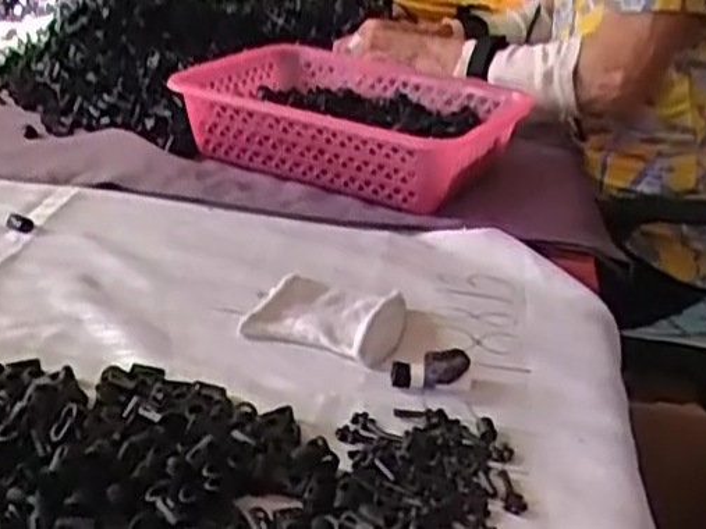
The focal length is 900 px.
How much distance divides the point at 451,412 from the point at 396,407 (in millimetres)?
31

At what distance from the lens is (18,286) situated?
0.605 metres

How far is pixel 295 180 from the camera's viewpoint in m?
0.762

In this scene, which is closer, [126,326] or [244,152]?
[126,326]

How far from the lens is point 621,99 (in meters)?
0.663

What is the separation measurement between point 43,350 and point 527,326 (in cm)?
29.8

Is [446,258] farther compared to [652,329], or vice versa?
[652,329]

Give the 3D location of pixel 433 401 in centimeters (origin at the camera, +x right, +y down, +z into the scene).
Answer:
(4.6, 7.7, 50.9)

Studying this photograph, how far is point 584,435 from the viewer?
482 millimetres

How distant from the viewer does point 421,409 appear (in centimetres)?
50.4

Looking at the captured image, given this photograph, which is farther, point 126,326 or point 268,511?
point 126,326

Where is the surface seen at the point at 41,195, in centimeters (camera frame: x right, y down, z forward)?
(-25.7, -5.7, 74.1)

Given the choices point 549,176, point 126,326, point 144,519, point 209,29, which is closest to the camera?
point 144,519

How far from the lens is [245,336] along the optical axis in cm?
56.7

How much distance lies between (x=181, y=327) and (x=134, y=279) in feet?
0.230

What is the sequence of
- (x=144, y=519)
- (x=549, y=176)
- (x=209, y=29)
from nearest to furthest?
(x=144, y=519)
(x=549, y=176)
(x=209, y=29)

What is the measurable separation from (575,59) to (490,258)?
18.1 centimetres

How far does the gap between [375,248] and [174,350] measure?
0.179 m

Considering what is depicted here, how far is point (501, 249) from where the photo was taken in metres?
0.628

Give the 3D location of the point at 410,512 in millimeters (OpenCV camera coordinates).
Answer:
(27, 118, 430)

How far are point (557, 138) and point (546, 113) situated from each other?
0.032 m

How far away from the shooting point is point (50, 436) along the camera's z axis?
439 mm

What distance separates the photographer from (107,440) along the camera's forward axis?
0.438 meters
